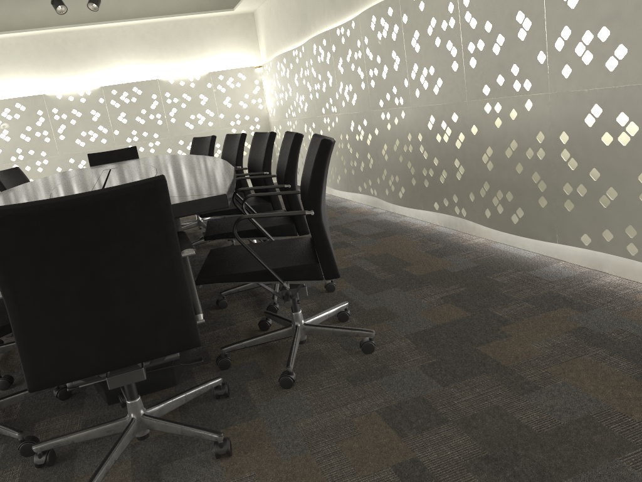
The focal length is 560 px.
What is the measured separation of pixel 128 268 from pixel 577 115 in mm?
1778

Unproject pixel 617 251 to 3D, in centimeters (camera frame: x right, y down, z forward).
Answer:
(116, 4, 218)

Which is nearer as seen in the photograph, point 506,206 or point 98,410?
point 98,410

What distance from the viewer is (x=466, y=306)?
2.20 metres

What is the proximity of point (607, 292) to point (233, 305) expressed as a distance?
1.60 m

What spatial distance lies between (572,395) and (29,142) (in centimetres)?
601

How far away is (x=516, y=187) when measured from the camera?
103 inches

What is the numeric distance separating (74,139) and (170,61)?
4.56 feet

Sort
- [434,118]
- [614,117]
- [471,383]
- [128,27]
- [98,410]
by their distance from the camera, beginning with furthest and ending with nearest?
[128,27]
[434,118]
[614,117]
[98,410]
[471,383]

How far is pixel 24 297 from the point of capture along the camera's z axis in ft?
4.20

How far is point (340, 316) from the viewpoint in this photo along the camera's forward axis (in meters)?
2.23

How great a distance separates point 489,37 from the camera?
258cm

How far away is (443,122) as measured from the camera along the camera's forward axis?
3238 millimetres

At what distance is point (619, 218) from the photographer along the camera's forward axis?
2.12m

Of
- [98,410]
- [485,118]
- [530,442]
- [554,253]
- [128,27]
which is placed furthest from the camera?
[128,27]

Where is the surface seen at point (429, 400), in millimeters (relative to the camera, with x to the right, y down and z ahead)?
(309, 454, 1587)

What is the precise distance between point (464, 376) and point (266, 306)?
1.12 metres

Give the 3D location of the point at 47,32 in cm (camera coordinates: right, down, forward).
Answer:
(-288, -220, 587)

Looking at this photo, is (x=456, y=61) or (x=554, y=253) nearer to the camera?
(x=554, y=253)

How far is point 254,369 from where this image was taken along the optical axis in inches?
76.9

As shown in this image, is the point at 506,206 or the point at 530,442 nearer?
the point at 530,442

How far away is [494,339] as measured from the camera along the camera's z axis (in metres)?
1.89

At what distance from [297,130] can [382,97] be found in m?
2.10
